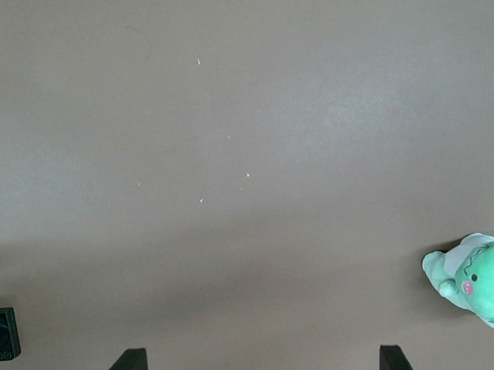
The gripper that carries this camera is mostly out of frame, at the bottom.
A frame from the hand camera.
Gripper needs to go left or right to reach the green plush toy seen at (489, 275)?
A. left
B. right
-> B.
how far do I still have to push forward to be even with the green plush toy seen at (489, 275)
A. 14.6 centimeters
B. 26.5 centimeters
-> B.
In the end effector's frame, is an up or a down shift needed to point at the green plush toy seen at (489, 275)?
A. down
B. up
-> A.
